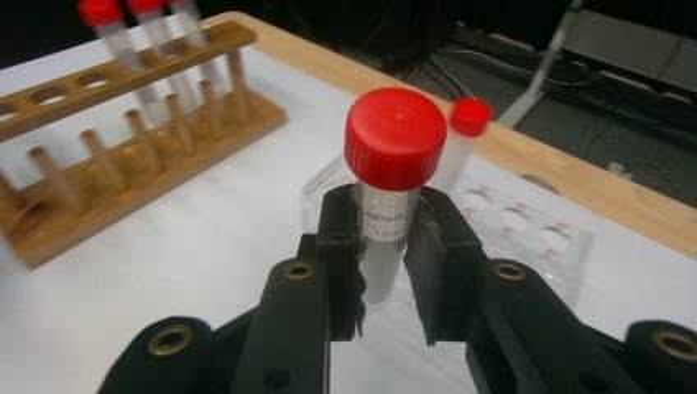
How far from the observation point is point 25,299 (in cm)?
23.3

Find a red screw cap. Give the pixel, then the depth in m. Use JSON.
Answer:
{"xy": [395, 142], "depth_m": 0.060}

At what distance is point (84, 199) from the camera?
272mm

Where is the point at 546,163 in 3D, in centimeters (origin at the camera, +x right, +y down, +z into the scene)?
(21.5, -3.6, 38.5)

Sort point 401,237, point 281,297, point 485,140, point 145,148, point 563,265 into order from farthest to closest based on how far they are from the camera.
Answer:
point 485,140, point 145,148, point 563,265, point 401,237, point 281,297

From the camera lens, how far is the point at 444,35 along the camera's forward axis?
1.784 m

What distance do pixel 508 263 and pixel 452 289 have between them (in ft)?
0.041

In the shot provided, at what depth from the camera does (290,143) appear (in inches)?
13.93

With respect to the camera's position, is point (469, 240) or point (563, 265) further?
point (563, 265)

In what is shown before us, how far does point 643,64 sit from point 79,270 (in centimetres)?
171.2

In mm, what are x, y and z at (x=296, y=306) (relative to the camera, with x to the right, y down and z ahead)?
(-9, 19, 60)

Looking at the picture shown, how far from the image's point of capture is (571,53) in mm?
1741

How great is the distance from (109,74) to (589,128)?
1688 millimetres

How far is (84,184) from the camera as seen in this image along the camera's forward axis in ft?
0.924

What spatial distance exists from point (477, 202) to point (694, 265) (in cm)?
21.2

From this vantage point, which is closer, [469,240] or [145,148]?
[469,240]

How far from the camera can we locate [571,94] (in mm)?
1616

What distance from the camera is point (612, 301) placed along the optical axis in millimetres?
258
